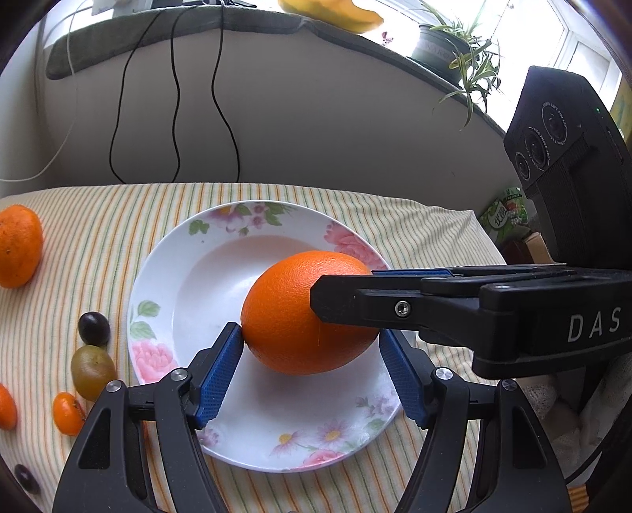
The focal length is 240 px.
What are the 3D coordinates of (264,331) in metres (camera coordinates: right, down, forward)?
(-0.021, 0.031, 0.104)

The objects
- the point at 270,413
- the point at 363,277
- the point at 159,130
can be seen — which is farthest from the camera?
the point at 159,130

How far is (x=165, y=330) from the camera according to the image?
0.115m

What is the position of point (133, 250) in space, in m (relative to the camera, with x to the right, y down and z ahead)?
(-0.141, -0.009, 0.155)

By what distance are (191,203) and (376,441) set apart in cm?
24.4

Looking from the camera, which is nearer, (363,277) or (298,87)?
(363,277)

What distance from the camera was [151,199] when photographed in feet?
0.615

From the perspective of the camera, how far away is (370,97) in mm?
324

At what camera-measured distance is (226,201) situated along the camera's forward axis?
0.706 ft

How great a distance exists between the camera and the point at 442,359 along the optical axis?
0.180 metres

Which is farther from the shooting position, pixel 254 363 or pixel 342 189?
pixel 342 189

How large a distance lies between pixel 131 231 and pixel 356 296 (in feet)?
0.621

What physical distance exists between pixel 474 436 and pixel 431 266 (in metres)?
0.189

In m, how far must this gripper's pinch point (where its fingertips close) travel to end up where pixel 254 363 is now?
0.044

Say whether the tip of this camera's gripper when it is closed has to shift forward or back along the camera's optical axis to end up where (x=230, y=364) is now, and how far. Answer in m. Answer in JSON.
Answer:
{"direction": "back", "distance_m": 0.036}

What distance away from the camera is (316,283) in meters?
0.094

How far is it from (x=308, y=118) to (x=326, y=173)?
4.89 inches

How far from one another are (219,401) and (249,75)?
0.368 m

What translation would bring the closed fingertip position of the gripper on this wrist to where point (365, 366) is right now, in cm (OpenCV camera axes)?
(3.5, 3.2, 1.3)

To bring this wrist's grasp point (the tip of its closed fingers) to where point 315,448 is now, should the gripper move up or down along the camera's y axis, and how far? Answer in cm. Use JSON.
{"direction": "down", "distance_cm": 5.9}

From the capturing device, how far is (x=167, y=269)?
0.130m

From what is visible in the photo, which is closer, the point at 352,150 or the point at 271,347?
the point at 271,347

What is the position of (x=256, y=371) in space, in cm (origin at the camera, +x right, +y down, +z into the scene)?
(-3.3, 6.5, 13.3)

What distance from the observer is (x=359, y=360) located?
0.147m

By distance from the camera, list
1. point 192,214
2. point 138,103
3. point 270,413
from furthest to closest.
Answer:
point 138,103
point 192,214
point 270,413

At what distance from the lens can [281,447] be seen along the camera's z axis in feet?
0.307

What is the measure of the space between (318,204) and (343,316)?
0.184m
